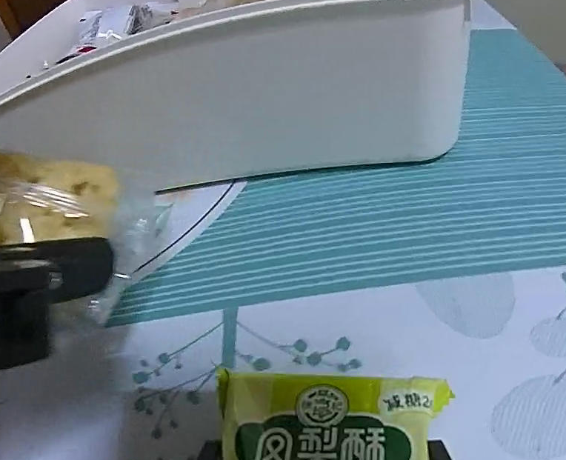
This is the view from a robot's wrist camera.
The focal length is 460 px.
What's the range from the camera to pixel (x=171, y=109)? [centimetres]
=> 18.5
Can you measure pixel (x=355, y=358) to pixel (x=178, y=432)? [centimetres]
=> 6.4
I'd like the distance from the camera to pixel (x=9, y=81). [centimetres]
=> 29.3
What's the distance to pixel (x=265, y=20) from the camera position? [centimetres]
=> 15.0
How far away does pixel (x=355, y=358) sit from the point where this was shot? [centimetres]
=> 14.0
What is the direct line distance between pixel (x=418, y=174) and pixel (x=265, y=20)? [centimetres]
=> 9.4
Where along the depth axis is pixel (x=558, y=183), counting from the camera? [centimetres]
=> 17.5
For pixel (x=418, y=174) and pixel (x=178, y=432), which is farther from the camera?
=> pixel (x=418, y=174)
